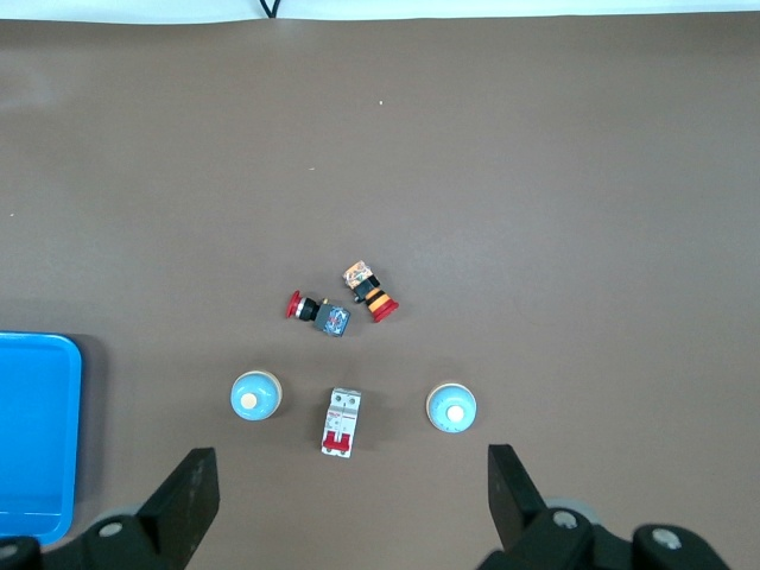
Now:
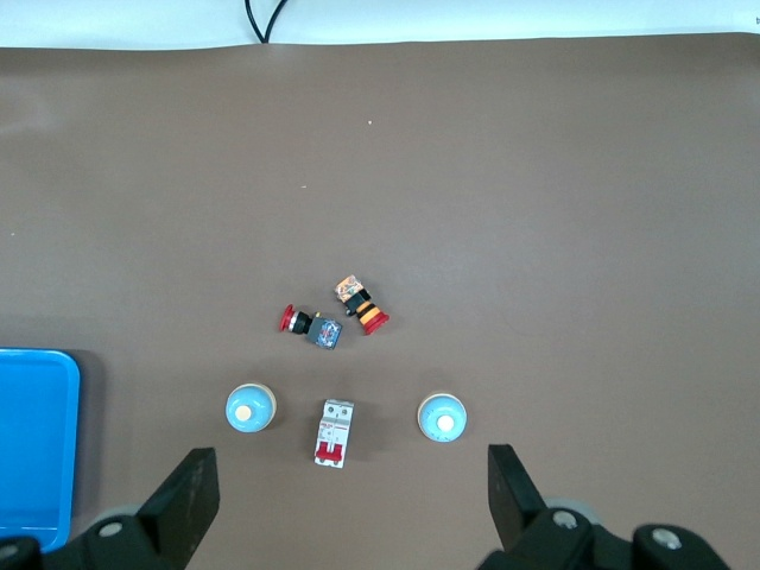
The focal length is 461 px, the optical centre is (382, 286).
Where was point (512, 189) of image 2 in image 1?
[527, 174]
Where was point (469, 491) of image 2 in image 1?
[478, 482]
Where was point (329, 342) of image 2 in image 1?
[337, 329]
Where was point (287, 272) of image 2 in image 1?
[294, 257]
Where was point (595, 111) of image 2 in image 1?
[615, 93]
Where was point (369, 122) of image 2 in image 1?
[380, 102]
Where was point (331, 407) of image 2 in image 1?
[339, 396]
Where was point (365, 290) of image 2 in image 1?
[374, 276]
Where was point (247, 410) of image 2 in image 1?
[253, 398]
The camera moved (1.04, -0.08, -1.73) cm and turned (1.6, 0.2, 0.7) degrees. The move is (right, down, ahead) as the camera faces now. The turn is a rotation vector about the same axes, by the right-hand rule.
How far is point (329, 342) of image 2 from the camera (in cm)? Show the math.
Same point in image 1: (337, 329)
Lens distortion: small
With the camera's turn undone = (337, 329) rotated by (-1.6, -0.2, -0.7) degrees = (336, 343)
Parallax in x = 336 - 329 = 7 px, too small to triangulate
Estimated depth ≈ 59.5 cm
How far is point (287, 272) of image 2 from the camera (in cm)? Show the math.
Same point in image 1: (294, 257)
Lens distortion: small
With the camera's turn undone = (294, 257) rotated by (-1.6, -0.2, -0.7) degrees = (292, 271)
Parallax in x = 292 - 287 = 5 px, too small to triangulate
Estimated depth ≈ 62.8 cm
